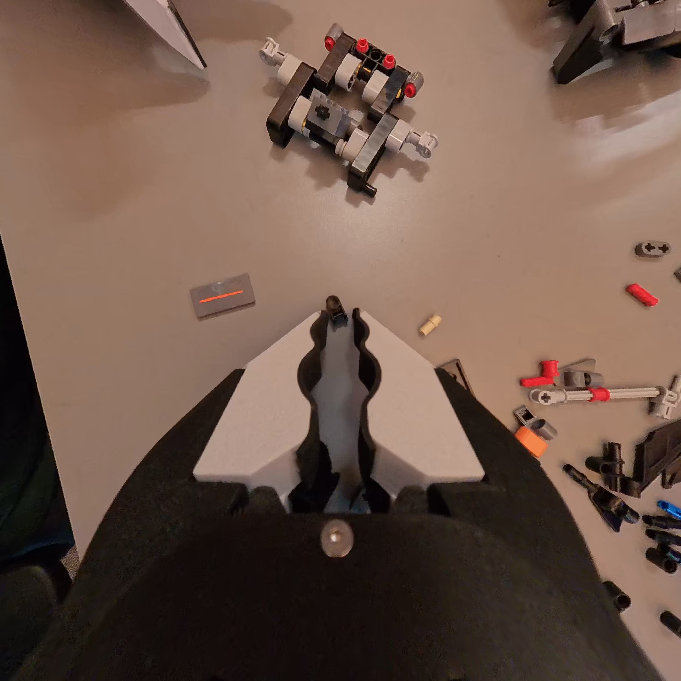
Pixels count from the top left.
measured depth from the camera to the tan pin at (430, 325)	15.0cm
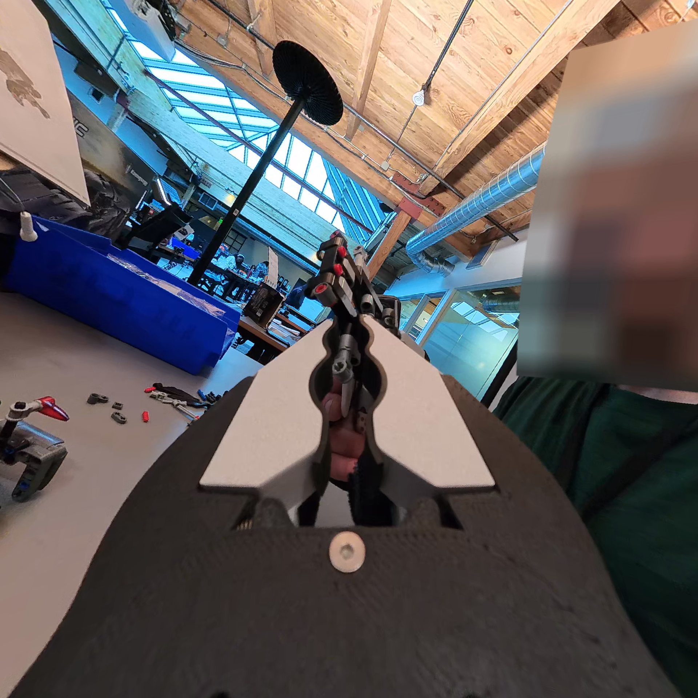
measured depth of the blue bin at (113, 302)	42.1cm
